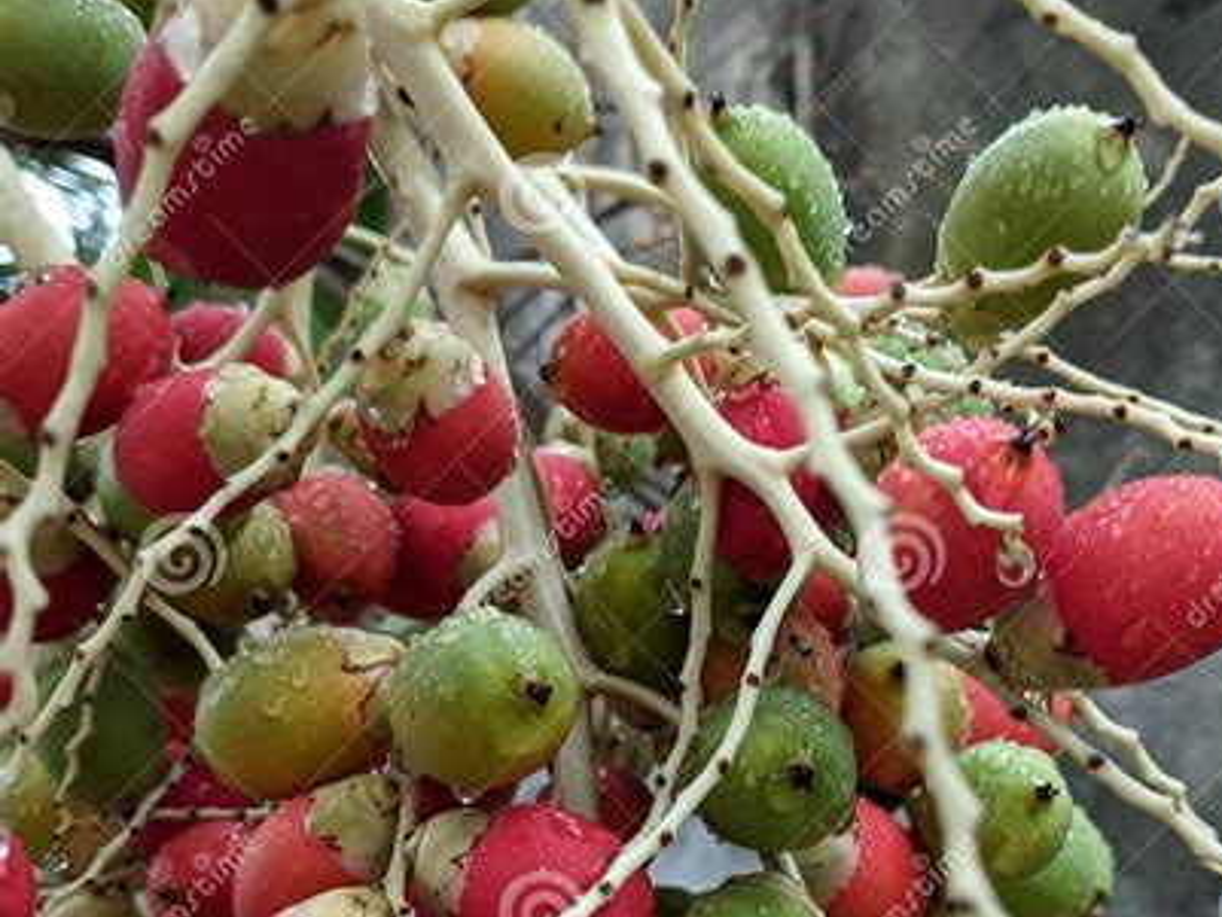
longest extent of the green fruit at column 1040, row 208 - 3 cm
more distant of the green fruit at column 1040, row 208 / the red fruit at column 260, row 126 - the green fruit
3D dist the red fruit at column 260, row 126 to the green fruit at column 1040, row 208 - 9 cm
